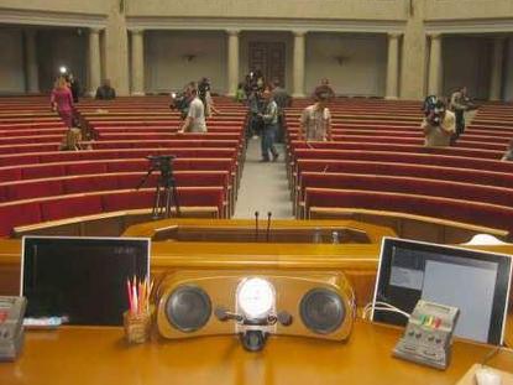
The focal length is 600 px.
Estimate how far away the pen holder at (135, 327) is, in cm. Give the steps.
Opposite edges: (137, 312), (137, 343)
Actual size across the view ≈ 10.7 cm
Apparent size = 343 - 312 = 31 px
Depth = focal length * actual size / apparent size = 600 * 10.7 / 31 = 207.1 cm
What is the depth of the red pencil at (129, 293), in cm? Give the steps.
Opposite edges: (128, 278), (131, 310)
Actual size across the view ≈ 11.4 cm
Apparent size = sqrt((131 - 128)^2 + (310 - 278)^2) = 32 px
Depth = focal length * actual size / apparent size = 600 * 11.4 / 32 = 213.8 cm
